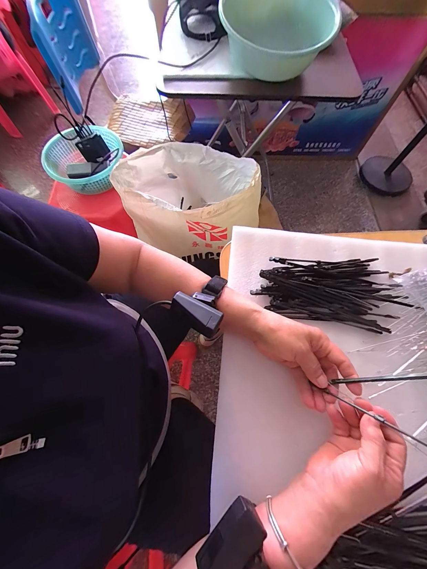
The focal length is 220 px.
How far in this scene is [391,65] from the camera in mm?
1031

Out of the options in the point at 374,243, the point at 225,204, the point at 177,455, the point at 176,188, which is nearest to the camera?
the point at 374,243

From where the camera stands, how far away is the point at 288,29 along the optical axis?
1.985ft

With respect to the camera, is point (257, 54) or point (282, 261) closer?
point (282, 261)

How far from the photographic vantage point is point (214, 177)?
704 mm

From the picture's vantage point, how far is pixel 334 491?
8.75 inches

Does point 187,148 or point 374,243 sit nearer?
point 374,243

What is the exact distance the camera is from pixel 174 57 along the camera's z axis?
78.0 cm

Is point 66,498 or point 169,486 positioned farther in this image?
point 169,486

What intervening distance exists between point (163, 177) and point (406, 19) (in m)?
1.198

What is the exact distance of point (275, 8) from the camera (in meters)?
0.591

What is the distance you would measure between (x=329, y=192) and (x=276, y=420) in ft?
4.741

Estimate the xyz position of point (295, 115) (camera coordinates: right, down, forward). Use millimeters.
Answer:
(436, -897, 1180)

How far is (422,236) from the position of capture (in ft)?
1.398

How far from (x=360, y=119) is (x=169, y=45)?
1070 mm

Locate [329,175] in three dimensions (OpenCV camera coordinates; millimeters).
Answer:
(740, -696, 1430)

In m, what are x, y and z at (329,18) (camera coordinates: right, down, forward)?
(0.287, -0.657, 0.551)

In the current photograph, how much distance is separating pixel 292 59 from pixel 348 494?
855 millimetres

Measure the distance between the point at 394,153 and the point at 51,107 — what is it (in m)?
2.626

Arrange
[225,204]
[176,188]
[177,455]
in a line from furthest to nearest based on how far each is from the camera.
[176,188] → [177,455] → [225,204]

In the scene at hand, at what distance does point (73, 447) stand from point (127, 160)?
0.705 meters

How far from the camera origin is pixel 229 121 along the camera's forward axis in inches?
31.02

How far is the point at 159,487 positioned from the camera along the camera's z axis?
53.7cm
